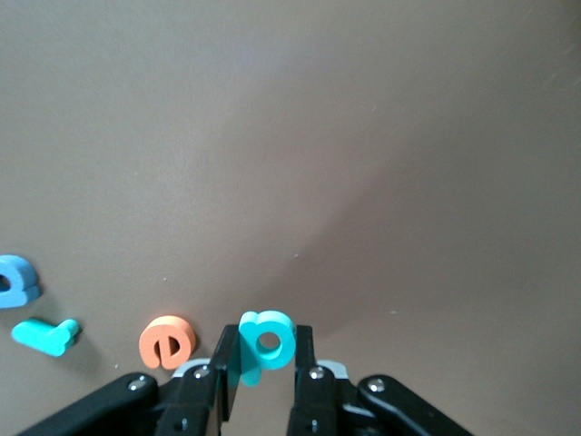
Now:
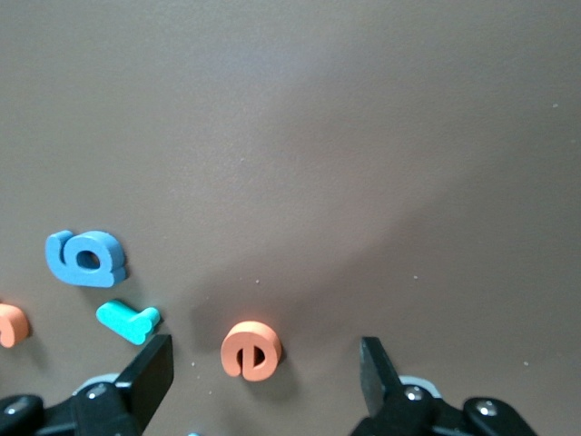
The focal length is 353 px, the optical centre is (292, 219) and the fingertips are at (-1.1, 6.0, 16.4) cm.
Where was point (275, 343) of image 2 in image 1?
[187, 331]
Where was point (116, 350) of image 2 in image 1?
[36, 365]
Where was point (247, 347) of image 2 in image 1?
[162, 338]
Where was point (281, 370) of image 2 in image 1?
[197, 354]
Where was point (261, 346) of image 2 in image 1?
[175, 335]
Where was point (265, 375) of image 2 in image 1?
[182, 361]
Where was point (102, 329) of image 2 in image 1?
[19, 347]
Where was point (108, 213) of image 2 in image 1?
[15, 237]
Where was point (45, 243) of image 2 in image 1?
out of view
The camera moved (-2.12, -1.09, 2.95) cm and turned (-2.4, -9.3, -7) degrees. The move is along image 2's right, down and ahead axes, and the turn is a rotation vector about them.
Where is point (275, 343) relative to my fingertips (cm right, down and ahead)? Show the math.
Match in image 1: (187, 331)
Lens distortion: small
With the camera's turn undone = (187, 331) rotated by (2.4, 9.3, 7) degrees = (236, 302)
Disparity in y = 302 - 343 = -41 px
Pixels from centre = 302 - 219 = 83 px
Depth = (focal length × move down - pixels from centre × move ahead) / disparity = (353 × (-1.09) - 83 × 2.95) / (-41) = (-384.77 - 244.85) / (-41) = -629.62 / (-41) = 15.4 cm
Right of the camera = (x - centre x) × depth / focal length = (275 - 292) × 15.4 / 353 = -0.7 cm
Down from the camera = (y - centre y) × depth / focal length = (343 - 219) × 15.4 / 353 = 5.4 cm
Offset = (right, down, depth) - fingertips = (-0.7, 5.4, 15.4) - (-1.1, 6.0, 16.4) = (0.4, -0.6, -1.0) cm
Between the fingers? yes
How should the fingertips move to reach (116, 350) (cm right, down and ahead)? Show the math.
Match in image 1: (36, 365)
Lens distortion: small
With the camera's turn undone = (36, 365) rotated by (2.4, 9.3, 7) degrees = (105, 310)
Disparity in y = 310 - 350 = -40 px
Pixels from centre = 310 - 219 = 91 px
Depth = (focal length × move down - pixels from centre × move ahead) / disparity = (353 × (-1.09) - 91 × 2.95) / (-40) = (-384.77 - 268.45) / (-40) = -653.22 / (-40) = 16.3 cm
Right of the camera = (x - centre x) × depth / focal length = (116 - 292) × 16.3 / 353 = -8.1 cm
Down from the camera = (y - centre y) × depth / focal length = (350 - 219) × 16.3 / 353 = 6.0 cm
Offset = (right, down, depth) - fingertips = (-8.1, 6.0, 16.3) - (-1.1, 6.0, 16.4) = (-7.0, 0.0, -0.1) cm
Between the fingers? no
